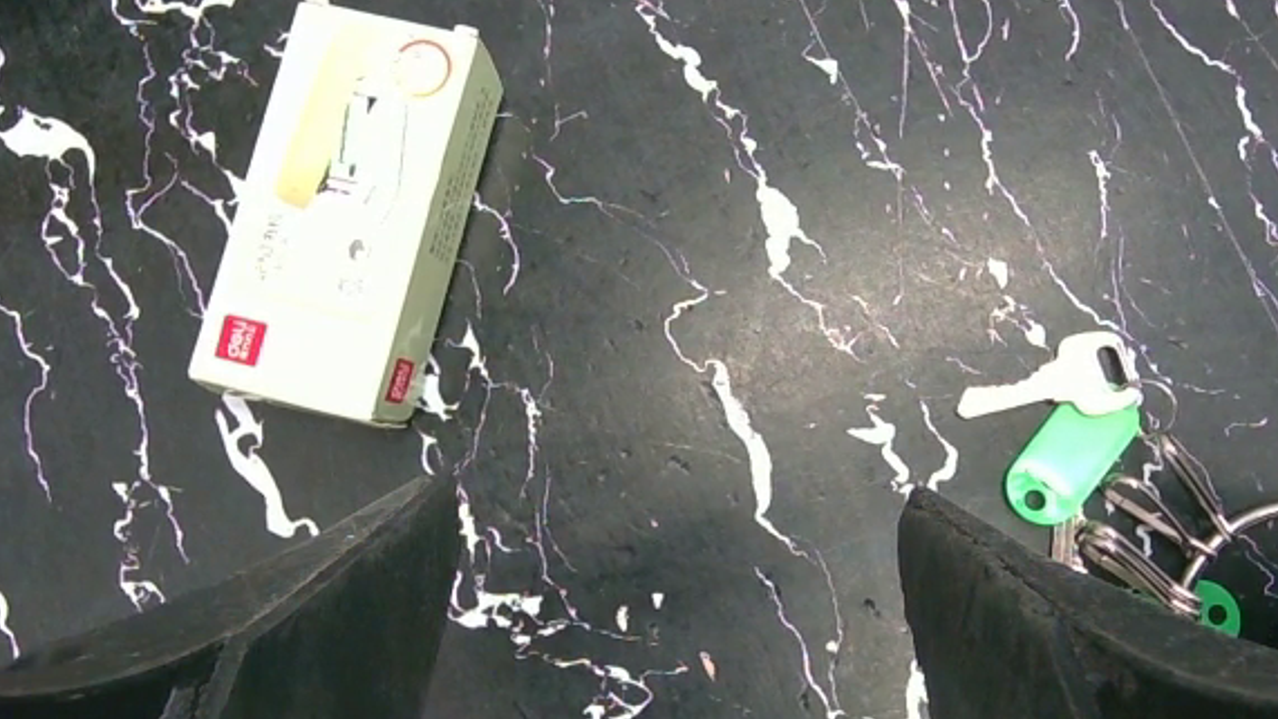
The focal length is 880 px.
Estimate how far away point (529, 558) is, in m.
0.264
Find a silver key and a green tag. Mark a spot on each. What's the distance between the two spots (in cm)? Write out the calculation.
Silver key: at (1075, 377), depth ≈ 26.0 cm
Green tag: at (1075, 449), depth ≈ 25.7 cm
Gap in the image plane ≈ 2.1 cm
Depth gap = 26.0 - 25.7 = 0.3 cm
Total distance = sqrt(gap in the image plane^2 + depth gap^2) = sqrt(2.1^2 + 0.3^2) = 2.1 cm
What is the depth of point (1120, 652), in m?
0.077
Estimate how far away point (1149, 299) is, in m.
0.264
